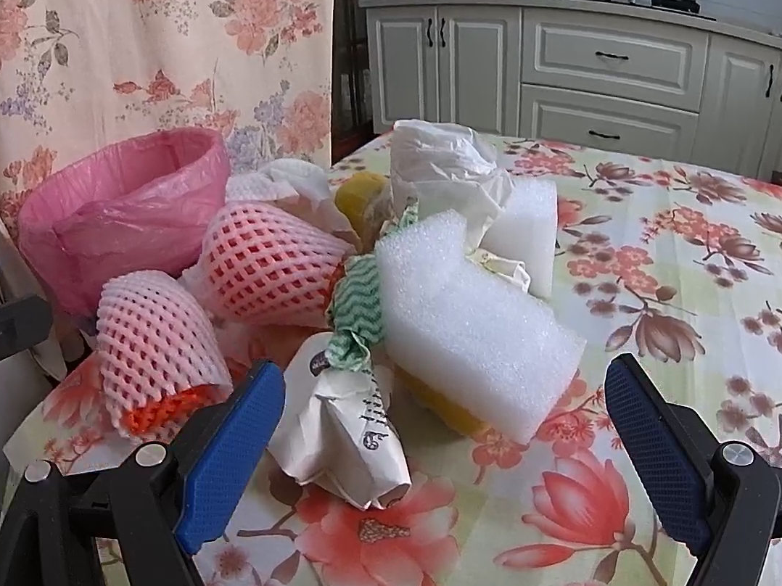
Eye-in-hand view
1. Is the white foam block at 485,344 small enough across to fit a 8 centimetres opening? (Y/N)
Y
2. What is the distance between the camera and the white foam block at 485,344 in cm?
18.1 centimetres
3. So how long's the white foam block at 485,344 in cm?
10.0 centimetres
4. I'm wondering how far the pink bag at 138,203 is from the white foam block at 485,344. Measure in cm.
28.3 centimetres
